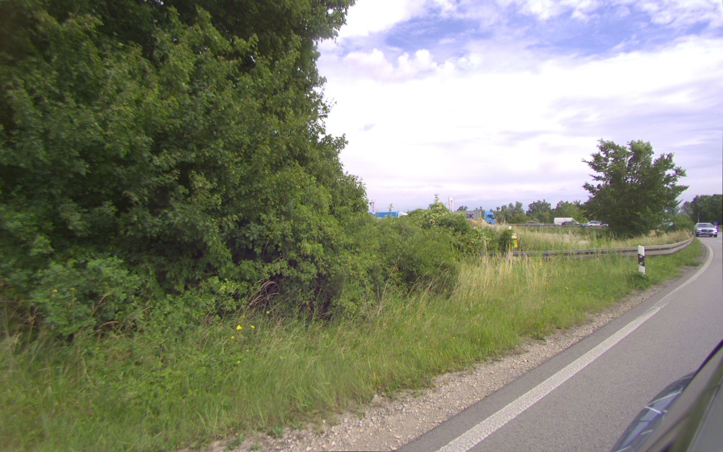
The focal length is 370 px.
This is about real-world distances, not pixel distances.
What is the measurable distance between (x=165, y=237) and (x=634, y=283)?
383 inches

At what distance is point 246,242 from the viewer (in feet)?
18.3

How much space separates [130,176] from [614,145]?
1252 inches

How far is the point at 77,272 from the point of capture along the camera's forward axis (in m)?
4.17

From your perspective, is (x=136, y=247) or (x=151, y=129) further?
(x=136, y=247)

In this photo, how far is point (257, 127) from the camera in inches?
221

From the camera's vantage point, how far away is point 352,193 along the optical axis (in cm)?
860

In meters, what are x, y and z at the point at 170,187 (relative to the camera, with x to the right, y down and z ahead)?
(-2.38, -0.42, 4.78)

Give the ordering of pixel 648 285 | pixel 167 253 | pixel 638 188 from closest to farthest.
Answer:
pixel 167 253, pixel 648 285, pixel 638 188

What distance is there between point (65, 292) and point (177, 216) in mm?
1308

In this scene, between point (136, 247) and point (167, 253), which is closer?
point (136, 247)

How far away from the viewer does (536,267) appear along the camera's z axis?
10313 mm

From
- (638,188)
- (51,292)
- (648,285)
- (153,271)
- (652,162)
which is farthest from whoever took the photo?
(638,188)

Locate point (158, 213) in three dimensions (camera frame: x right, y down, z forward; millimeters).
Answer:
(-2340, -89, 4410)

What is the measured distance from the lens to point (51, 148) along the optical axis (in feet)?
12.8

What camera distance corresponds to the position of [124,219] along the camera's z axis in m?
4.37

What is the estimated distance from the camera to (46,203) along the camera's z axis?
14.6 ft

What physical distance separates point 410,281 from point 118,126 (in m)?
5.95

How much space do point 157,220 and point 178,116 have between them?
4.07 ft

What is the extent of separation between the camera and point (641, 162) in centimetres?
2702

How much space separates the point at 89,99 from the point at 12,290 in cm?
219

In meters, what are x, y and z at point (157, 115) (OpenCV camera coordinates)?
(-2.08, -1.07, 3.90)

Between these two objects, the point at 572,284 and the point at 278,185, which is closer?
the point at 278,185
